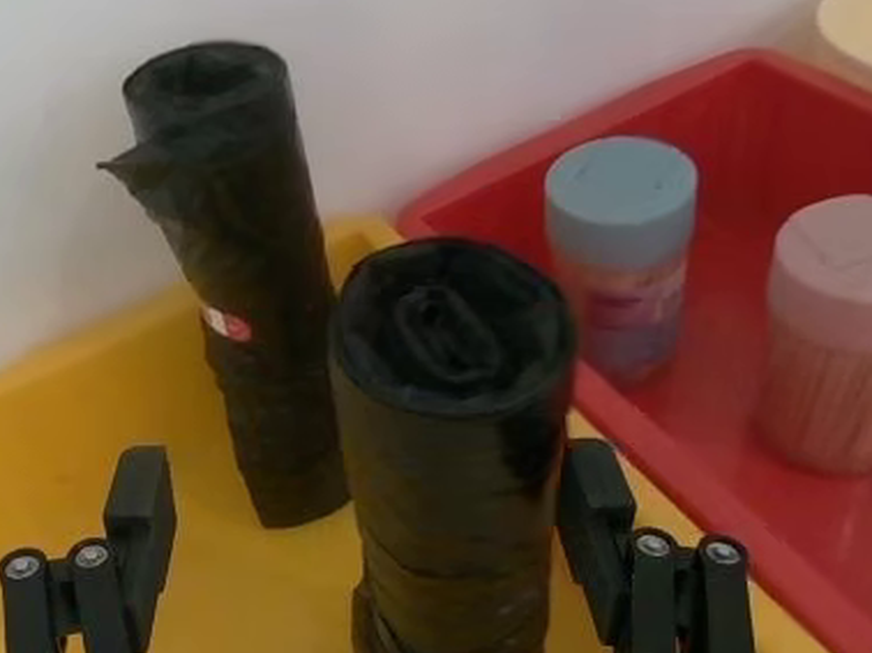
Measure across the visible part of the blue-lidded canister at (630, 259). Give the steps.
Actual size ≈ 4.4 cm
Opposite edges: (554, 259), (686, 259)
Size in pixels = 686 - 554 = 132 px
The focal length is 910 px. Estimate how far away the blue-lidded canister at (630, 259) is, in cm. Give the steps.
Distance = focal length * actual size / size in pixels = 910 * 4.4 / 132 = 30.3 cm
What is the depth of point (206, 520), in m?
0.348
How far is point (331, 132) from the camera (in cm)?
32.4
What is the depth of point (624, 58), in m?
0.374
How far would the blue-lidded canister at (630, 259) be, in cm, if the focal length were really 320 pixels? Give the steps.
Distance = focal length * actual size / size in pixels = 320 * 4.4 / 132 = 10.7 cm
